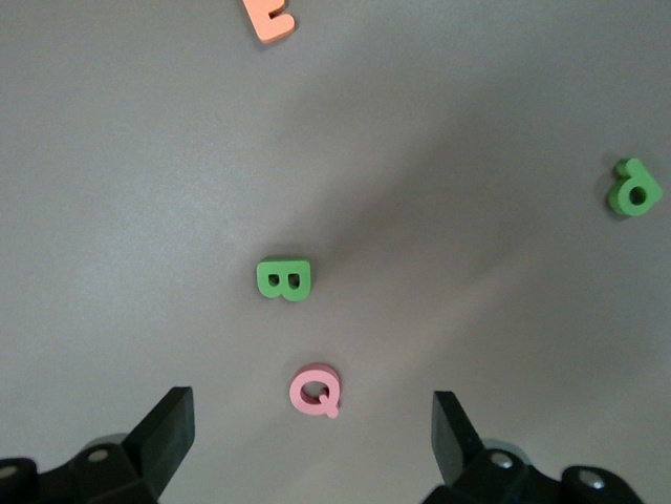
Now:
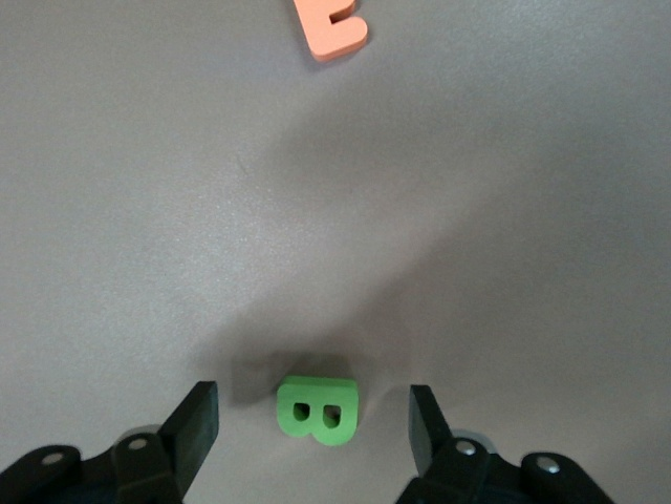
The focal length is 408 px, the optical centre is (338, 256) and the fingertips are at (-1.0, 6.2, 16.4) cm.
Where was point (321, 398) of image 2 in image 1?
[285, 270]
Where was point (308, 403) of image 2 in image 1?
[278, 274]
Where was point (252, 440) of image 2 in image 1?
[242, 303]
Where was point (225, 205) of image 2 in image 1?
[209, 146]
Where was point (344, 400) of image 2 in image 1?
[301, 269]
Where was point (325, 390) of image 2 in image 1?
[288, 263]
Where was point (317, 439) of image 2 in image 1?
[285, 298]
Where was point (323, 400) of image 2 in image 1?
[287, 271]
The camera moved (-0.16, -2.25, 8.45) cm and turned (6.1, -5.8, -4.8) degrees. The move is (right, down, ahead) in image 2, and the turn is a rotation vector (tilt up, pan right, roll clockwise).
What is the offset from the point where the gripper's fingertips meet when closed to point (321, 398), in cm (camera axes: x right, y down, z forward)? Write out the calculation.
In image 1: (285, 270)
Lens distortion: small
Without the rotation = (285, 270) rotated by (-6.1, 5.8, 4.8) degrees = (323, 311)
Shift in y = 311 - 398 = -87 px
Pixels from centre = 311 - 256 = 55 px
Depth = (focal length · move down - pixels from centre · move ahead) / shift = (408 · (-2.25) - 55 · 8.45) / (-87) = (-918 - 464.75) / (-87) = -1382.75 / (-87) = 15.9 cm
Right of the camera = (x - centre x) · depth / focal length = (321 - 338) · 15.9 / 408 = -0.7 cm
Down from the camera = (y - centre y) · depth / focal length = (398 - 256) · 15.9 / 408 = 5.5 cm
From the fingertips = (right, down, depth) - fingertips = (-0.7, 5.5, 15.9) - (-1.0, 6.2, 16.4) = (0.3, -0.7, -0.5) cm
Would the fingertips close on that exact spot? yes
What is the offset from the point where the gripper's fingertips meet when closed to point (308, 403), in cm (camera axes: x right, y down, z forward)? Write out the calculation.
In image 1: (278, 274)
Lens distortion: small
Without the rotation = (278, 274) rotated by (-6.1, 5.8, 4.8) degrees = (316, 314)
Shift in y = 314 - 403 = -89 px
Pixels from centre = 314 - 256 = 58 px
Depth = (focal length · move down - pixels from centre · move ahead) / shift = (408 · (-2.25) - 58 · 8.45) / (-89) = (-918 - 490.1) / (-89) = -1408.1 / (-89) = 15.8 cm
Right of the camera = (x - centre x) · depth / focal length = (308 - 338) · 15.8 / 408 = -1.2 cm
Down from the camera = (y - centre y) · depth / focal length = (403 - 256) · 15.8 / 408 = 5.7 cm
From the fingertips = (right, down, depth) - fingertips = (-1.2, 5.7, 15.8) - (-1.0, 6.2, 16.4) = (-0.2, -0.5, -0.6) cm
Would the fingertips close on that exact spot? yes
